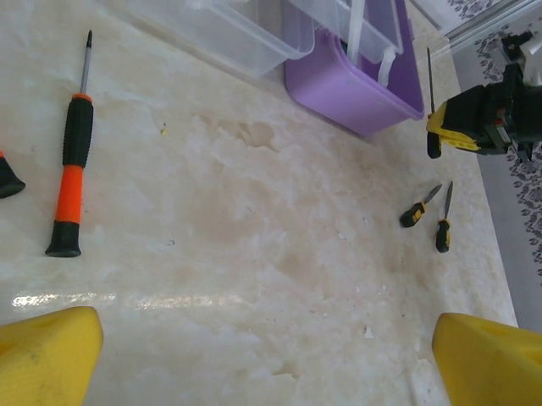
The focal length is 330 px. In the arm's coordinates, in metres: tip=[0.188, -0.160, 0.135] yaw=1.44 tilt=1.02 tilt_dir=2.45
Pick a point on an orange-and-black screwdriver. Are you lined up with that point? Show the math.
Orange-and-black screwdriver: at (78, 133)
Going straight down, the gripper lands at: (119, 326)
Gap right in the image ≈ -0.043 m
Gap up in the image ≈ 0.101 m
Image right, in the arm's axes = (cos(yaw), sin(yaw)) = (cos(1.44), sin(1.44)) = (0.130, 0.991)
Image up, in the arm's axes = (-sin(yaw), cos(yaw)) = (-0.991, 0.130)
Move = gap right * image right + gap up * image up = -0.043 * (0.130, 0.991) + 0.101 * (-0.991, 0.130) = (-0.106, -0.029) m
Target = tip + move = (0.188, -0.160) + (-0.106, -0.029) = (0.082, -0.189) m
Distance to move = sqrt((-0.106)^2 + (-0.029)^2) = 0.110 m
Lined up (within 0.02 m)? 0.110 >= 0.02, so no
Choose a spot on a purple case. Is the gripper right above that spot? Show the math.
Purple case: at (323, 79)
Going straight down, the gripper lands at: (119, 326)
Gap right in the image ≈ 0.129 m
Gap up in the image ≈ 0.210 m
Image right, in the arm's axes = (cos(yaw), sin(yaw)) = (cos(1.44), sin(1.44)) = (0.130, 0.991)
Image up, in the arm's axes = (-sin(yaw), cos(yaw)) = (-0.991, 0.130)
Move = gap right * image right + gap up * image up = 0.129 * (0.130, 0.991) + 0.210 * (-0.991, 0.130) = (-0.191, 0.155) m
Target = tip + move = (0.188, -0.160) + (-0.191, 0.155) = (-0.003, -0.005) m
Distance to move = sqrt((-0.191)^2 + 0.155^2) = 0.246 m
Lined up (within 0.02 m)? 0.246 >= 0.02, so no
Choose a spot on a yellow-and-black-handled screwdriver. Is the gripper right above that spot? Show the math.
Yellow-and-black-handled screwdriver: at (411, 216)
Going straight down, the gripper lands at: (119, 326)
Gap right in the image ≈ 0.322 m
Gap up in the image ≈ 0.130 m
Image right, in the arm's axes = (cos(yaw), sin(yaw)) = (cos(1.44), sin(1.44)) = (0.130, 0.991)
Image up, in the arm's axes = (-sin(yaw), cos(yaw)) = (-0.991, 0.130)
Move = gap right * image right + gap up * image up = 0.322 * (0.130, 0.991) + 0.130 * (-0.991, 0.130) = (-0.087, 0.336) m
Target = tip + move = (0.188, -0.160) + (-0.087, 0.336) = (0.101, 0.176) m
Distance to move = sqrt((-0.087)^2 + 0.336^2) = 0.347 m
Lined up (within 0.02 m)? 0.347 >= 0.02, so no
